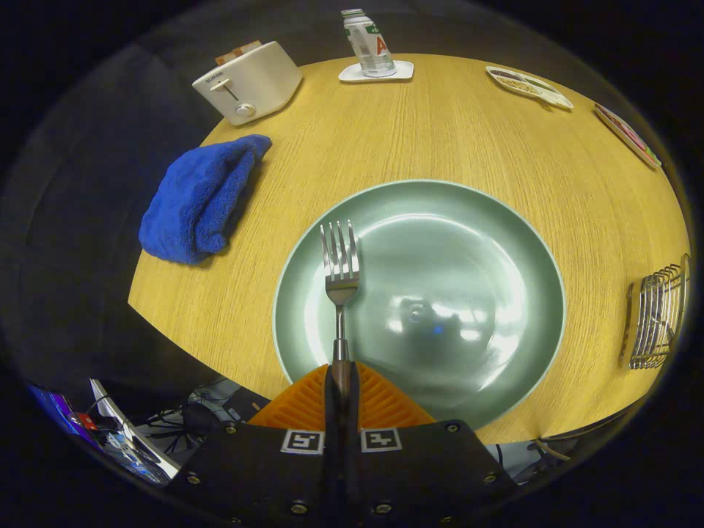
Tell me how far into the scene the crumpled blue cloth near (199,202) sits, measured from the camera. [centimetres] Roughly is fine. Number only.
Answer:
19
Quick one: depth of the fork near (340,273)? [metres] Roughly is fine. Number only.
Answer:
0.16
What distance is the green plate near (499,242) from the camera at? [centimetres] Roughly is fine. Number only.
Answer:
15
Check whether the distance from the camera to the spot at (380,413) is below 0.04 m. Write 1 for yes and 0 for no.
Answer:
0
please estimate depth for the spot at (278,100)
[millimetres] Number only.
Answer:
294
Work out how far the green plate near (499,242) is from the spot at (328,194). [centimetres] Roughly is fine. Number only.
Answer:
16
